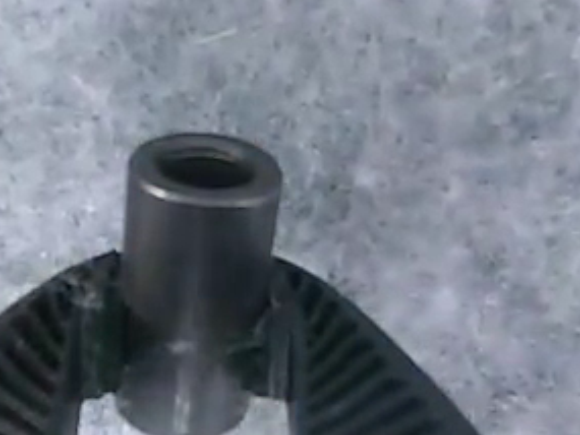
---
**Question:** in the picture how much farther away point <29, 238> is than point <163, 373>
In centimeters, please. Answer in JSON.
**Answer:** {"result_cm": 2.9}

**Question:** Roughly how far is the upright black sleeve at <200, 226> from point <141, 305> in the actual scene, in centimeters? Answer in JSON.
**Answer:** {"result_cm": 1.5}

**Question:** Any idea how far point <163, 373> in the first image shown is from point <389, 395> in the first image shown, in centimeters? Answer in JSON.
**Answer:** {"result_cm": 3.0}

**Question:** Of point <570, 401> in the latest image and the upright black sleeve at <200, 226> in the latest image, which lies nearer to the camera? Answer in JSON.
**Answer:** {"result": "upright black sleeve at <200, 226> in the latest image"}

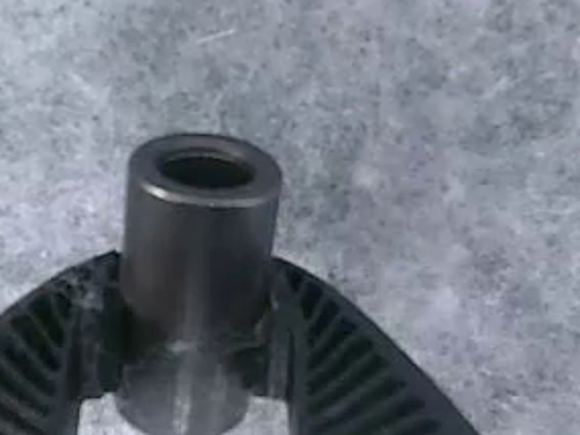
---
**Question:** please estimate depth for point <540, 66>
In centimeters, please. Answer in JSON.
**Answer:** {"result_cm": 13.4}

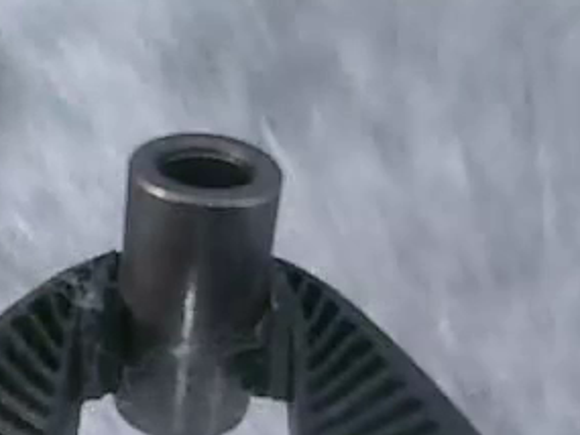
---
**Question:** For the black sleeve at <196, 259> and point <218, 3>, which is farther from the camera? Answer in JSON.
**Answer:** {"result": "point <218, 3>"}

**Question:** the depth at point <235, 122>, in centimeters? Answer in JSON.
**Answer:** {"result_cm": 16.2}

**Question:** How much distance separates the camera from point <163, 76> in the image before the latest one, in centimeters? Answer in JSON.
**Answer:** {"result_cm": 13.6}

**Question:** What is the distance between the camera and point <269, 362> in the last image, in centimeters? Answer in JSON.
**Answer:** {"result_cm": 11.6}

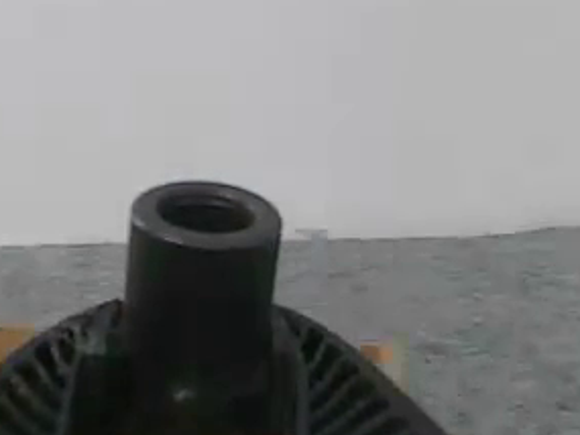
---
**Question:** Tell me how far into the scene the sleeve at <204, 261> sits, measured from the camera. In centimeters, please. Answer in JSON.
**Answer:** {"result_cm": 10.7}

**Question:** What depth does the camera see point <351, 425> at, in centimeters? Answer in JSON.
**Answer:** {"result_cm": 9.9}

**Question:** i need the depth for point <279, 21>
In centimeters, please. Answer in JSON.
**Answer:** {"result_cm": 37.6}

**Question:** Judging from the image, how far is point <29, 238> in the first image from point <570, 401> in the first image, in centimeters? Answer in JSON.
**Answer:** {"result_cm": 8.9}

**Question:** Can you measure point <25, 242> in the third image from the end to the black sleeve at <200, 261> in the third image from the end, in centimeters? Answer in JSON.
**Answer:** {"result_cm": 4.9}

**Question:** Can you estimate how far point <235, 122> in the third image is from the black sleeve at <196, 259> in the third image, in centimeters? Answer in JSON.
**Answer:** {"result_cm": 5.8}

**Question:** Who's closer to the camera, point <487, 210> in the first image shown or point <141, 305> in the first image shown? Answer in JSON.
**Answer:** {"result": "point <141, 305> in the first image shown"}

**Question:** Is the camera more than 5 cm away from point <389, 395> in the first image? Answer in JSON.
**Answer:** {"result": true}

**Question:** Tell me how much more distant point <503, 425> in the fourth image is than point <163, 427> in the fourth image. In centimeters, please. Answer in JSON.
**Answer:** {"result_cm": 16.8}

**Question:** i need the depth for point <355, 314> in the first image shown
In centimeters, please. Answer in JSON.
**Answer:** {"result_cm": 11.4}

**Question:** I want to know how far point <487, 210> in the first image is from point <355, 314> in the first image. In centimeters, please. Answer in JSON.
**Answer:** {"result_cm": 3.7}

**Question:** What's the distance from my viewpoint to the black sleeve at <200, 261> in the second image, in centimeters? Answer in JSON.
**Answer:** {"result_cm": 10.7}

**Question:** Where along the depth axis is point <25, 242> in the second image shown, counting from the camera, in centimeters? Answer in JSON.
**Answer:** {"result_cm": 14.5}

